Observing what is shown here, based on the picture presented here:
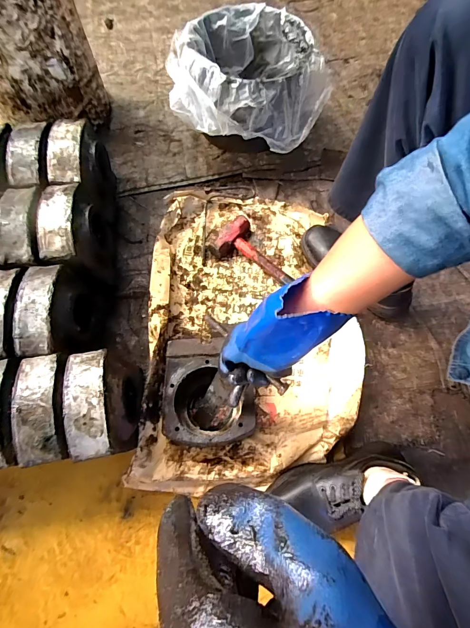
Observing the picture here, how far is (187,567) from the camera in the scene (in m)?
0.139

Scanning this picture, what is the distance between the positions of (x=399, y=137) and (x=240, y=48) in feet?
1.961

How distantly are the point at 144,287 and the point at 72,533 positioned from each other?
468 millimetres

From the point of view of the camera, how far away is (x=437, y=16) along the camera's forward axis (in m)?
0.303

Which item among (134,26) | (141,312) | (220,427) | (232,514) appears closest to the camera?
(232,514)

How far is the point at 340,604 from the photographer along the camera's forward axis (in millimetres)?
113

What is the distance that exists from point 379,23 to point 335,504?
1.206m

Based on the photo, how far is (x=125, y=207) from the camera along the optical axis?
77.6 cm

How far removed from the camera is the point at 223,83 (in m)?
0.648

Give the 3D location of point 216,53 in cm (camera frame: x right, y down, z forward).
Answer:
(-4.4, -61.8, 76.7)

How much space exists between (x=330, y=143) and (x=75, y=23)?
61.1 cm

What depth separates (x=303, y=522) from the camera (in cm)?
14.5

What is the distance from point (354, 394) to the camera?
590 millimetres

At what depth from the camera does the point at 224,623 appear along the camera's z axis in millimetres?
113

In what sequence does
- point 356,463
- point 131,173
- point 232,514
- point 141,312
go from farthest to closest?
point 131,173, point 141,312, point 356,463, point 232,514

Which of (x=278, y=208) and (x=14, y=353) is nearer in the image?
(x=14, y=353)

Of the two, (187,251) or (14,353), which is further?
(187,251)

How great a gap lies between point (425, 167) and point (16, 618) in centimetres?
81.7

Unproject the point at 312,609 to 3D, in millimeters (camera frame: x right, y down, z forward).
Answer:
(27, 103, 113)

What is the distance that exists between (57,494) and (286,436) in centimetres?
41.8

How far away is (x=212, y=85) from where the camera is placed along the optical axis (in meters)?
0.665

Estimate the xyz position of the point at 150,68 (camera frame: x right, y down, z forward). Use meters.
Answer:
(-0.234, -0.679, 0.895)
